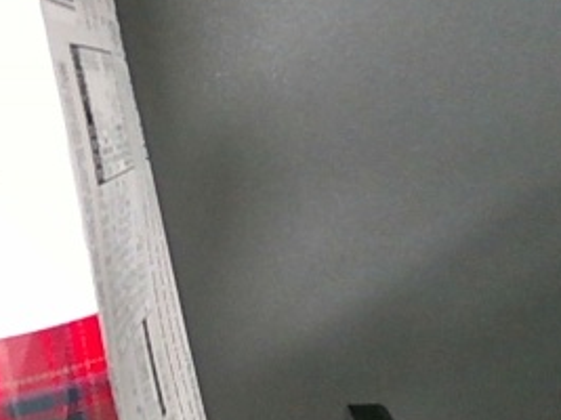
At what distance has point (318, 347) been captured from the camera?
0.742 feet

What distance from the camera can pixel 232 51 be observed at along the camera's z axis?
0.702ft

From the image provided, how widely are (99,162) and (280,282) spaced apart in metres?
0.082

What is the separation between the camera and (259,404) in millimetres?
229

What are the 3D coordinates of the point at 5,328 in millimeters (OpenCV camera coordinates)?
(-46, 20, 134)

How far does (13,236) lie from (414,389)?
0.131 m

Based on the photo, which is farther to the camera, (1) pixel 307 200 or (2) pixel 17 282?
(1) pixel 307 200

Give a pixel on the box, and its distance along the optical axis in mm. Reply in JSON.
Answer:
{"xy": [9, 263], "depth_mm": 133}

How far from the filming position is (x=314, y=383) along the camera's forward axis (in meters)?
0.228

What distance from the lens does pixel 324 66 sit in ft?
0.703

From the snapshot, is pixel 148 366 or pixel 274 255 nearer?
pixel 148 366

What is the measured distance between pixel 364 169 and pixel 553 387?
0.074m

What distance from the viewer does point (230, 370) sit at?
0.228 metres

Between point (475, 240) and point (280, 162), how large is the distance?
5.4 centimetres

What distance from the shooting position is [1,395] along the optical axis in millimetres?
134

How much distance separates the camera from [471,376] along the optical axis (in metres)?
0.226

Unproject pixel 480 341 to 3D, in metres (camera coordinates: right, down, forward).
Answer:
(0.051, 0.034, 0.225)

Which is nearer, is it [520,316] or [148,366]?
[148,366]
